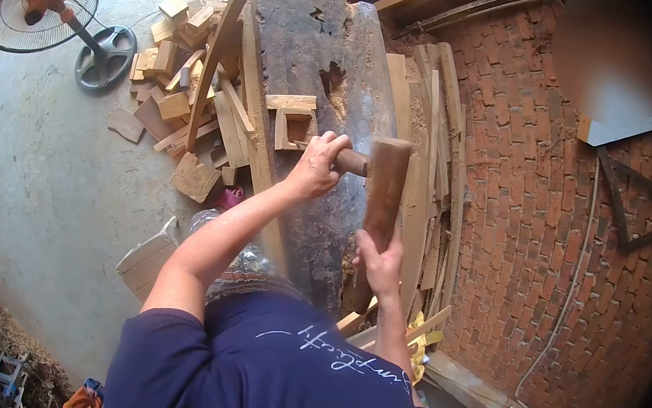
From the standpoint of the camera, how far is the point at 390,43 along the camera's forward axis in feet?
3.83

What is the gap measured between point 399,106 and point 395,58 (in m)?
0.23

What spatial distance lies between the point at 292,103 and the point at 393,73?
63.5cm

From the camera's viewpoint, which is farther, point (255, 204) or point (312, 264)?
point (312, 264)

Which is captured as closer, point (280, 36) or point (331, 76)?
point (280, 36)

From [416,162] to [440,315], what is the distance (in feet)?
2.33

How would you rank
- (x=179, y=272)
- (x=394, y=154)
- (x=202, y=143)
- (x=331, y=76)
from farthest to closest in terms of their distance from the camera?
(x=202, y=143)
(x=331, y=76)
(x=394, y=154)
(x=179, y=272)

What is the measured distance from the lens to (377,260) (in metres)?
0.35

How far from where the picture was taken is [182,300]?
21.1 centimetres

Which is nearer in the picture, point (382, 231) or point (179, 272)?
point (179, 272)

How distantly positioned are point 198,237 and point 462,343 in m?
2.16

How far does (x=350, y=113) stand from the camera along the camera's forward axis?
0.64m

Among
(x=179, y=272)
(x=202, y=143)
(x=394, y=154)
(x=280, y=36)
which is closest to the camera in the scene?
(x=179, y=272)

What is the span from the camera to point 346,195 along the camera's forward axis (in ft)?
2.19

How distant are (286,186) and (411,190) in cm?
84.8

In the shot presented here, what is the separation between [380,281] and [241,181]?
3.196 feet

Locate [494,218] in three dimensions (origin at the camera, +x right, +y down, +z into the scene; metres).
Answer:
(1.042, 0.082, 1.261)

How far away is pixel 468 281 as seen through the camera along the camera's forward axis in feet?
5.00

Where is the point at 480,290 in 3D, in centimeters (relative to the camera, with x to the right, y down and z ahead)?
(110.3, 60.4, 141.9)

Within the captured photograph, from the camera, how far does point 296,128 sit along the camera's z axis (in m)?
0.54

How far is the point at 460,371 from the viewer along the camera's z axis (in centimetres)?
154.3

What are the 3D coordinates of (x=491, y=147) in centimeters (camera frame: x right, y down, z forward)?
(98.8, -34.0, 120.3)

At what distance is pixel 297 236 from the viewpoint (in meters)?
0.63
